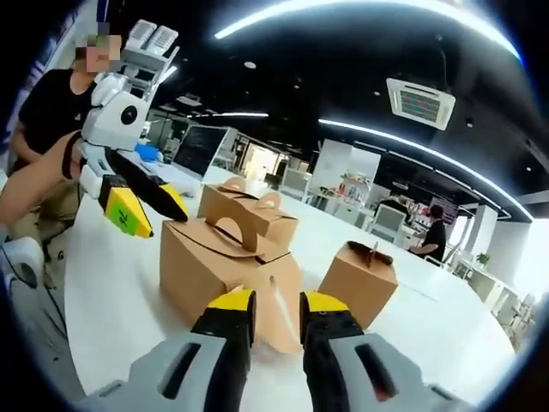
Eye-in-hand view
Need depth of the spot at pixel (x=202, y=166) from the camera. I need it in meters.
It's 0.685 m away.
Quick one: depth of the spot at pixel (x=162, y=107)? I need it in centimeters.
Around 429.3 cm.
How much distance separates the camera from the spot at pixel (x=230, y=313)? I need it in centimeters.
Roughly 7.7 cm from the viewpoint.
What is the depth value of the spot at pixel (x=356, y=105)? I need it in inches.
Its depth is about 109.9 in.
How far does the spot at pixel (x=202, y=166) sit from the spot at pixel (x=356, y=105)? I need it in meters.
Roughly 3.283 m in a straight line.
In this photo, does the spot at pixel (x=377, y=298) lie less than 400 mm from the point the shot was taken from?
yes
